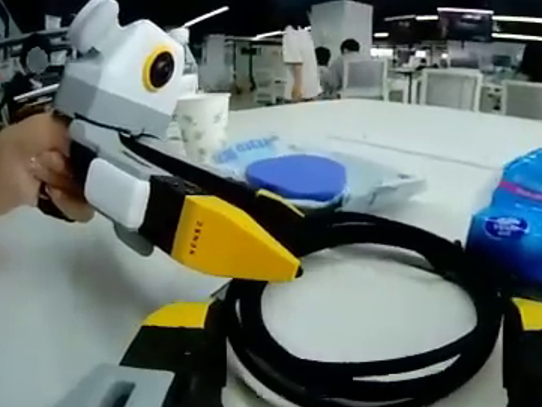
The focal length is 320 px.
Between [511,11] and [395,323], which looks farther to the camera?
[511,11]

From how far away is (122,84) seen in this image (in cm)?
15.9

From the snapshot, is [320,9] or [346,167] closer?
[346,167]

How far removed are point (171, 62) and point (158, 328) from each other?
155 mm

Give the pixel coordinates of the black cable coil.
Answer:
(367, 332)

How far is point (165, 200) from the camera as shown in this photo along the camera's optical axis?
0.12m

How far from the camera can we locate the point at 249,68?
520.3 centimetres

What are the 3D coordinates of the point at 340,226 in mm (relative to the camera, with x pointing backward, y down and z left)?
(-192, 14, -42)

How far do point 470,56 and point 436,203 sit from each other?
3.49 metres

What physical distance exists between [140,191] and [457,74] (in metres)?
2.50

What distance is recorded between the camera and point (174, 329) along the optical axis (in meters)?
0.09

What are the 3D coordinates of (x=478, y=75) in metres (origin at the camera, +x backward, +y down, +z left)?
(-1.856, -0.940, -1.500)

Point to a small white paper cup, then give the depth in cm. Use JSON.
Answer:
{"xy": [204, 125], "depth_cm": 37.0}

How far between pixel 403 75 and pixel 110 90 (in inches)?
155.84

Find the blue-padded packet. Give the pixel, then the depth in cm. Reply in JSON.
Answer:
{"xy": [299, 176], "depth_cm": 29.0}

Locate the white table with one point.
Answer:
(29, 293)

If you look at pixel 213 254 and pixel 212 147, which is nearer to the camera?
pixel 213 254

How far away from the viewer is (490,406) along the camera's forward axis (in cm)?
8.2

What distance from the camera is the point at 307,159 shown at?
0.33 metres

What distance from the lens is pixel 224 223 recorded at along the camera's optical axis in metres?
0.12

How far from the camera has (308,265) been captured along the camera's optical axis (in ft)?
0.63
